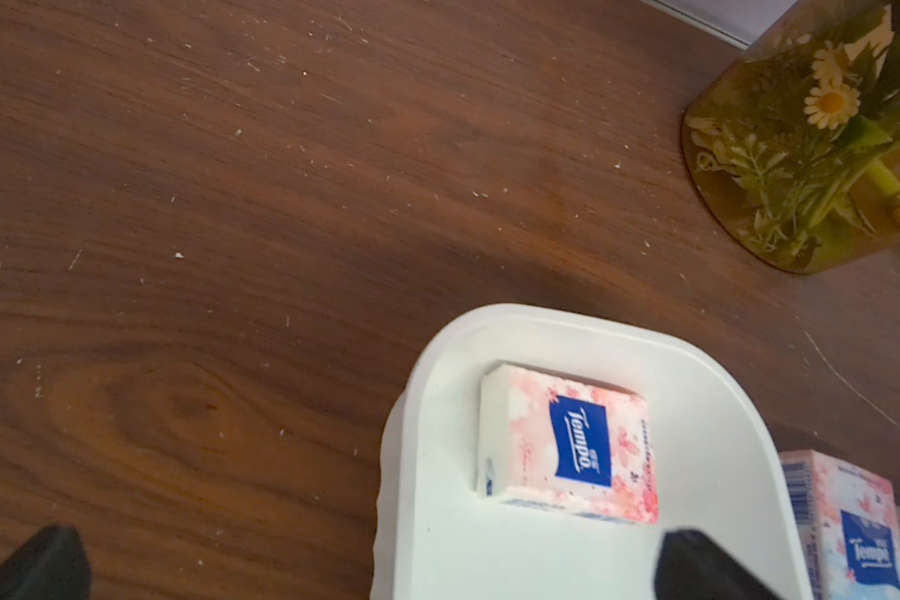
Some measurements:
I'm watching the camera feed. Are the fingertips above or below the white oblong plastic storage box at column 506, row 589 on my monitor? Above.
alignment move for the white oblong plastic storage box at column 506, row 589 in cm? 5.2 centimetres right and 14.5 centimetres down.
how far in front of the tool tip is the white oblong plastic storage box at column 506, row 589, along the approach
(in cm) 8.2 centimetres.
